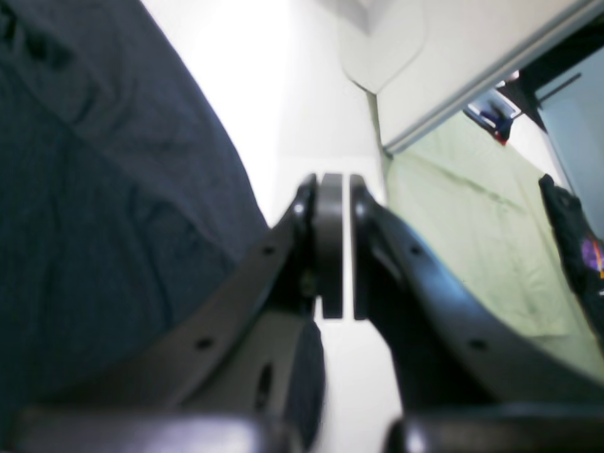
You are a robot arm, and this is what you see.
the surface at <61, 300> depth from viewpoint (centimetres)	21
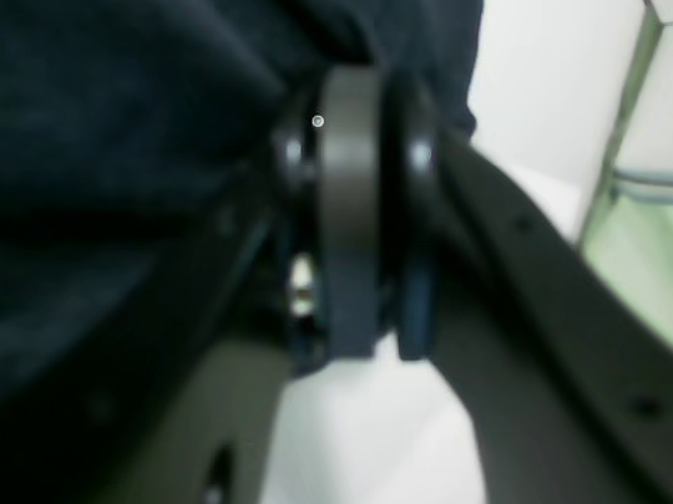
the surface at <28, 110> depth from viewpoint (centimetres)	14
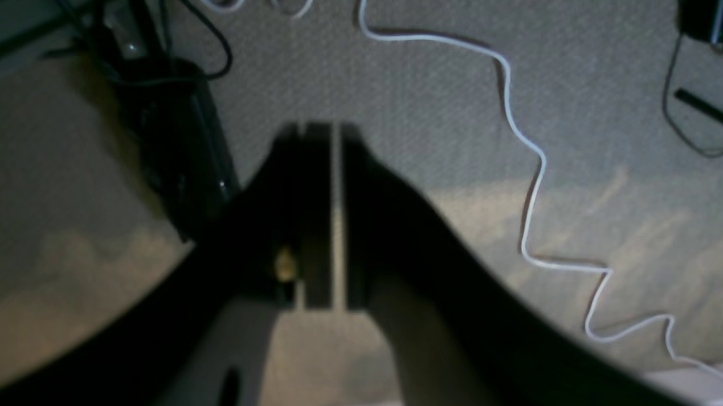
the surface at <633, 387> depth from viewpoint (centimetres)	5
